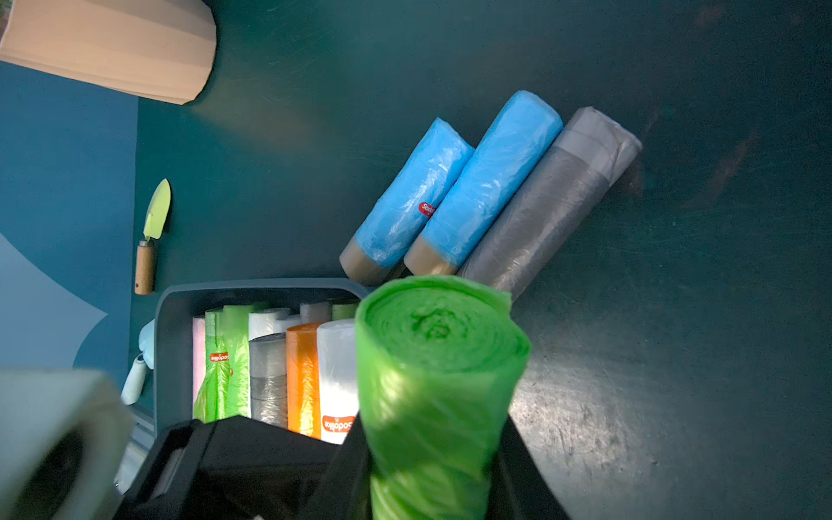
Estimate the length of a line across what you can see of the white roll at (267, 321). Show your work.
Real size ≈ 4.9 cm
Edges: (248, 327), (288, 315)
Size in pixels = √((288 - 248)² + (327 - 315)²) = 42 px
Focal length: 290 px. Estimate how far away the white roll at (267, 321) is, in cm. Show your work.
Distance from the camera = focal length × real size / size in pixels = 290 × 4.9 / 42 = 33.8 cm
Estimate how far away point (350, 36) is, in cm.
32.5
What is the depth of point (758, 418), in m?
0.175
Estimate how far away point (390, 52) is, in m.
0.301
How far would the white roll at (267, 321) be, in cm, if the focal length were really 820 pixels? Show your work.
Distance from the camera = focal length × real size / size in pixels = 820 × 4.9 / 42 = 95.7 cm
